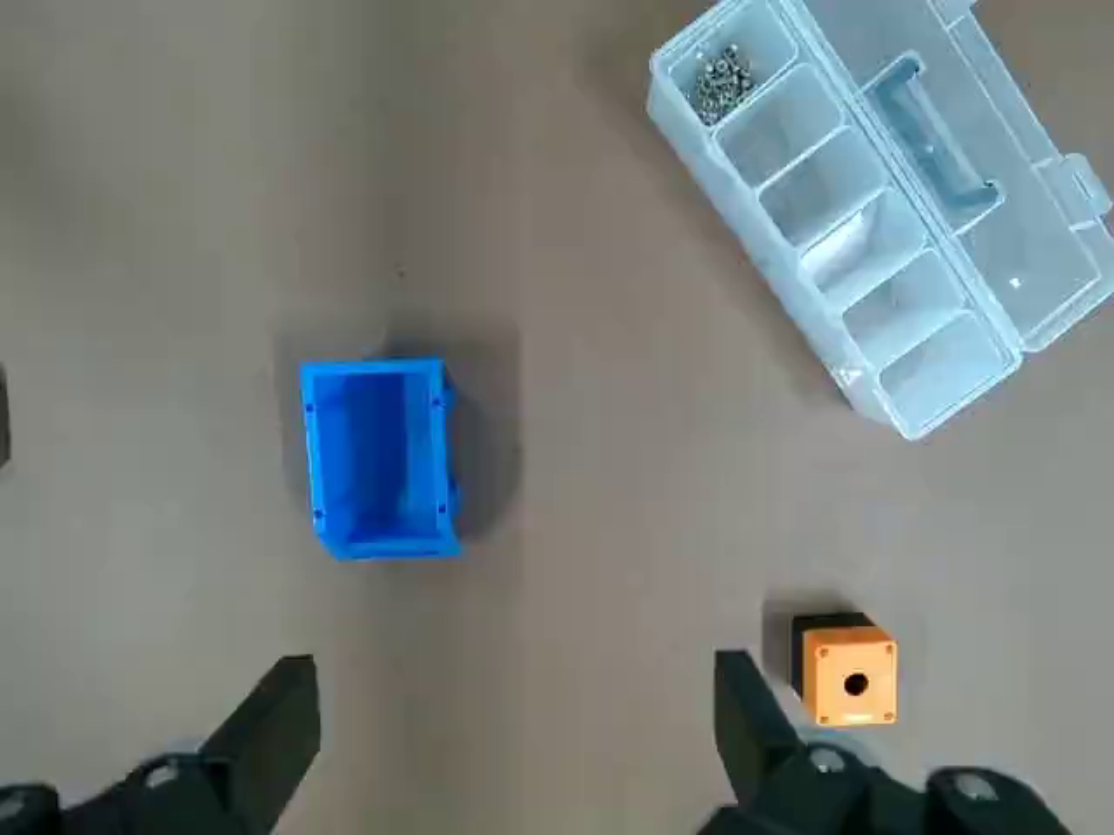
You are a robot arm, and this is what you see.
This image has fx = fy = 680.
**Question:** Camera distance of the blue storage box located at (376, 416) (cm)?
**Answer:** Estimated at 61.9 centimeters.

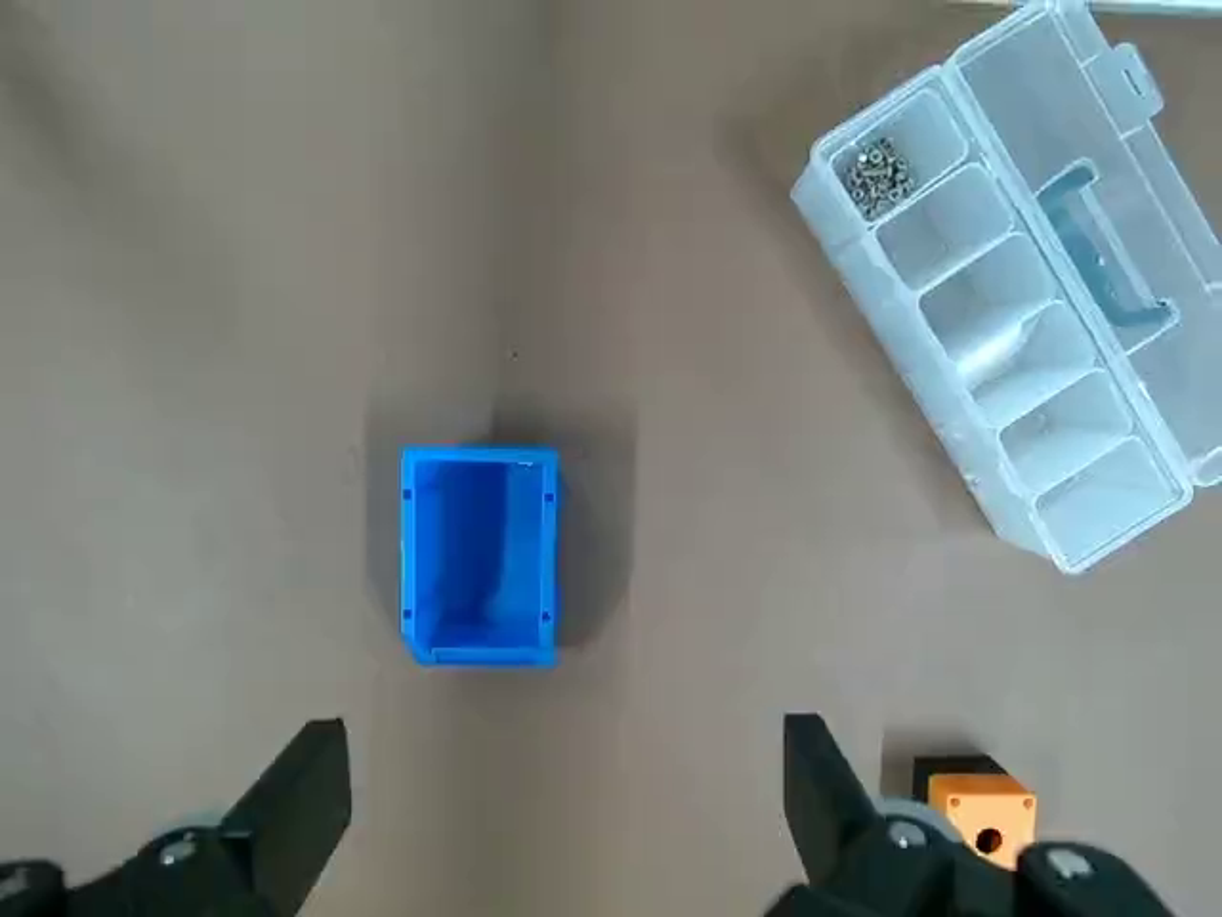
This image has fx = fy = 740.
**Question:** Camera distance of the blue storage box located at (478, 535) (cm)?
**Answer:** Estimated at 61.6 centimeters.

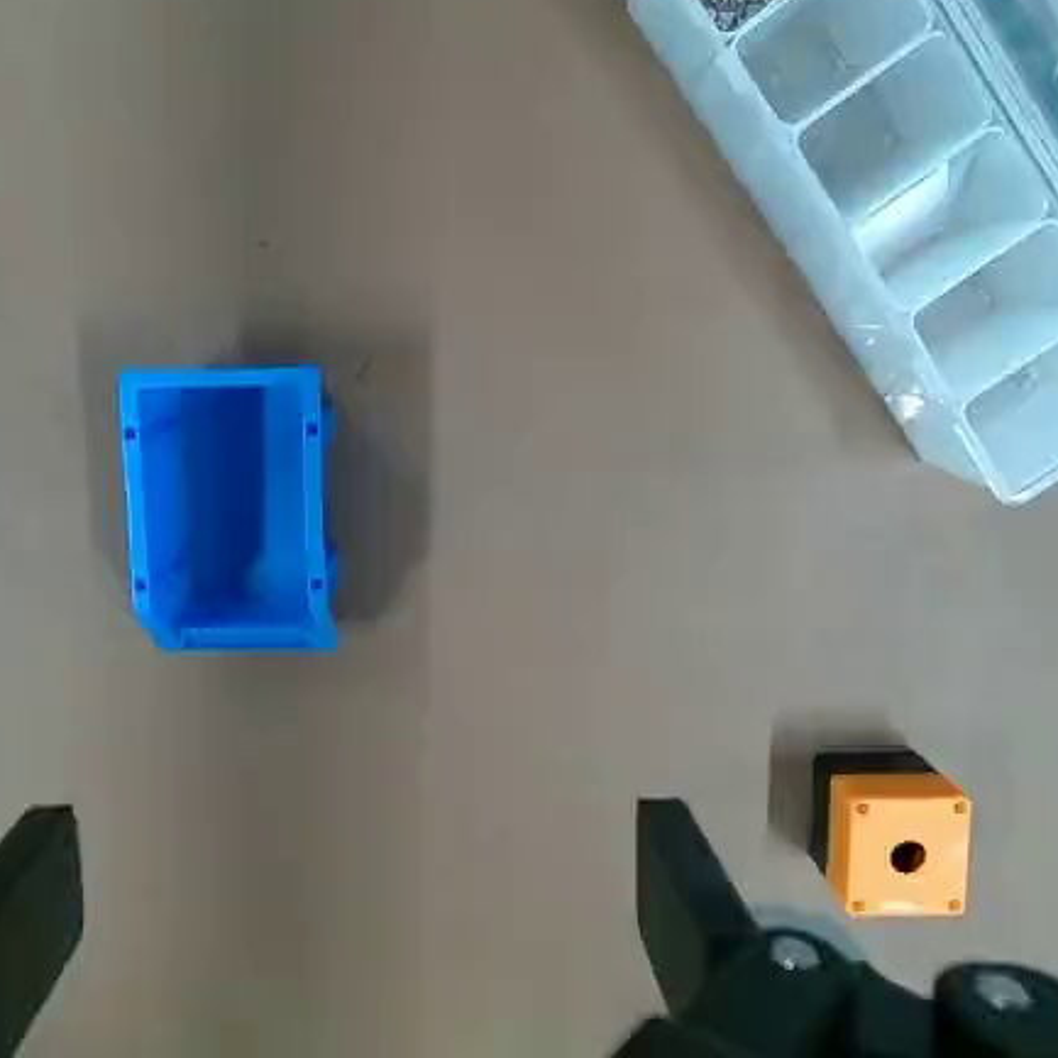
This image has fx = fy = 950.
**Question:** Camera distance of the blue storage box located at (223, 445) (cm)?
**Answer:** Estimated at 60.7 centimeters.

